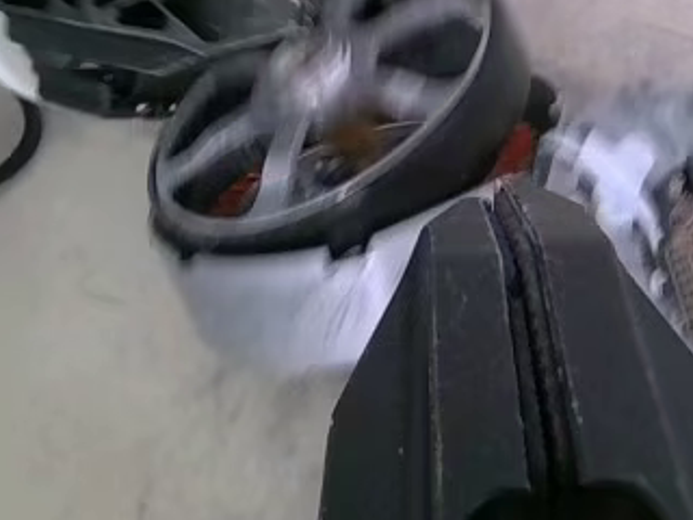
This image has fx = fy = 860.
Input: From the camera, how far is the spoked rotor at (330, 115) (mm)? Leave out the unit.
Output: 167
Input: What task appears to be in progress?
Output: The gripper appears to be handling or approaching parts on a cluttered pale surface, although the exact task is unclear.
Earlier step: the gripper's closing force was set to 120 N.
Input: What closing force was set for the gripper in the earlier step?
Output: 120 N
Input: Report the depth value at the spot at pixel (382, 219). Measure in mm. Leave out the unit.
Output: 149
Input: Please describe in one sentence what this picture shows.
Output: A blurred, close view from above a pale surface shows a dark, tapered gripper in front of a gray spoked wheel-like part, with other cluttered items around the edges.
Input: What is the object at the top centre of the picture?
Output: A gray, spoked wheel-like part
